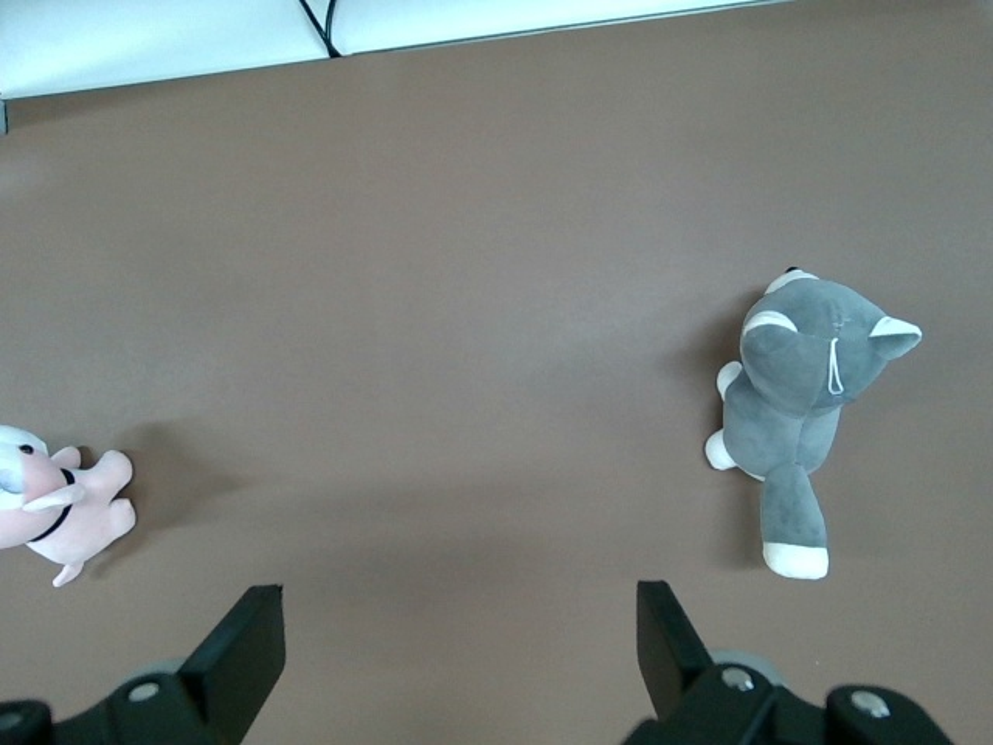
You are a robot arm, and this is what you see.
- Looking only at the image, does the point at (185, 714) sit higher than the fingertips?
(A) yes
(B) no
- B
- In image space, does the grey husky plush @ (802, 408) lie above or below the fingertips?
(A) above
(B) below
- A
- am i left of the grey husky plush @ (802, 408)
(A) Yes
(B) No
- A
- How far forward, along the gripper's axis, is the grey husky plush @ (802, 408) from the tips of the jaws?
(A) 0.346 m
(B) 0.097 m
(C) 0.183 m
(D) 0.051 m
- A
